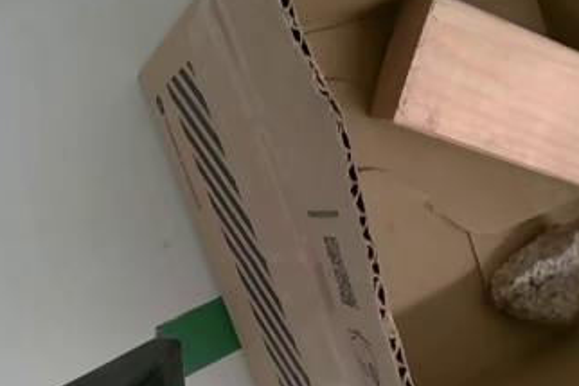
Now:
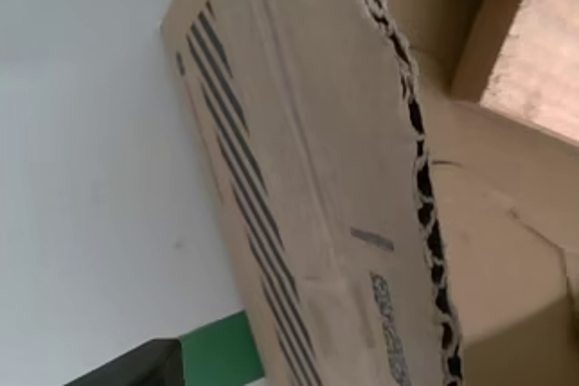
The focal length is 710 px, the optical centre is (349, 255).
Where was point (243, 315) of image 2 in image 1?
[220, 300]
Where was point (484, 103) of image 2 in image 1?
[397, 120]
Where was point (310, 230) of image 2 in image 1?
[277, 220]
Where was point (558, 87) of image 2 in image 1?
[451, 104]
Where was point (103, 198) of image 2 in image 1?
[102, 213]
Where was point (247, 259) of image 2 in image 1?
[223, 252]
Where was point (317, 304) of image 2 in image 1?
[284, 273]
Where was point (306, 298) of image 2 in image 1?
[276, 271]
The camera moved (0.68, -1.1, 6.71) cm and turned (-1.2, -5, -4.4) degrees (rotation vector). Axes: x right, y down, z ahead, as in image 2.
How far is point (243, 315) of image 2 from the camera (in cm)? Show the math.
In image 1: (220, 300)
Lens distortion: small
With the camera's turn undone = (220, 300) rotated by (1.2, 5, 4.4) degrees = (281, 277)
Shift in x = 281 - 243 = 38 px
Pixels from centre = 281 - 349 = -68 px
Depth = (focal length · move right - pixels from centre · move ahead) / shift = (710 · 0.68 - (-68) · 6.71) / 38 = (482.8 - (-456.28)) / 38 = 939.08 / 38 = 24.7 cm
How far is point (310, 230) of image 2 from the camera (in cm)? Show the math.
In image 1: (277, 220)
Lens distortion: small
With the camera's turn undone = (277, 220) rotated by (1.2, 5, 4.4) degrees = (343, 202)
Shift in x = 343 - 310 = 33 px
Pixels from centre = 343 - 349 = -6 px
Depth = (focal length · move right - pixels from centre · move ahead) / shift = (710 · 0.68 - (-6) · 6.71) / 33 = (482.8 - (-40.26)) / 33 = 523.06 / 33 = 15.9 cm
